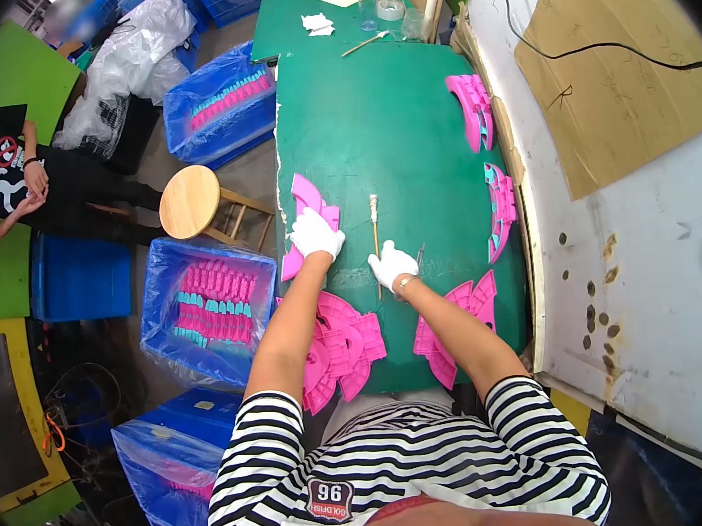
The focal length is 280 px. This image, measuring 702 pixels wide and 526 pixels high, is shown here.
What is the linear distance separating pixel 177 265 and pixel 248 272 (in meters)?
0.380

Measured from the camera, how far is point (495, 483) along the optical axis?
0.172 metres

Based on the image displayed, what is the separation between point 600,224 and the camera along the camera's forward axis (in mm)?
268

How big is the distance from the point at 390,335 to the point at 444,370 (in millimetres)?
152

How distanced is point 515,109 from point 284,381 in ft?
2.143

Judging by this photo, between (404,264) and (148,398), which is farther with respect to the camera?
(148,398)

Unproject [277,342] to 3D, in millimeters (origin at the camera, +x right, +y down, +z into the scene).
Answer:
(-99, 107, 358)

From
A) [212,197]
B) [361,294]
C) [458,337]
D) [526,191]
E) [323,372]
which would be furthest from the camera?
[212,197]

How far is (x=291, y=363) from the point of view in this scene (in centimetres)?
35.1

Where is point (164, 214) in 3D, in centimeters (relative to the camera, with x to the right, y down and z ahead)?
(-70.9, -19.1, 87.5)

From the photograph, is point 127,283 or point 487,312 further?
point 127,283

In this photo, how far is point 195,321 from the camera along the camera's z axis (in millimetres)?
1329

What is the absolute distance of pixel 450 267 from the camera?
2.012 feet

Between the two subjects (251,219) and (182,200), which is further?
(251,219)

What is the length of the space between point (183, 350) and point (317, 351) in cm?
94.5

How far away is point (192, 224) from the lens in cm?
86.0

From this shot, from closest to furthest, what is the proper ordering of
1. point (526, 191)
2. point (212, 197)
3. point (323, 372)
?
point (526, 191) < point (323, 372) < point (212, 197)

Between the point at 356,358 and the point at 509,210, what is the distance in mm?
455

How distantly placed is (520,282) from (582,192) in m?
0.356

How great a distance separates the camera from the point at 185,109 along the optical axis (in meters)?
1.216

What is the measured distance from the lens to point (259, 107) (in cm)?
115.3

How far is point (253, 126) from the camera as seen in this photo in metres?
1.236

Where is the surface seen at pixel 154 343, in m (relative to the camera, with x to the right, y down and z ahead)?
(-0.956, 0.384, 1.065)
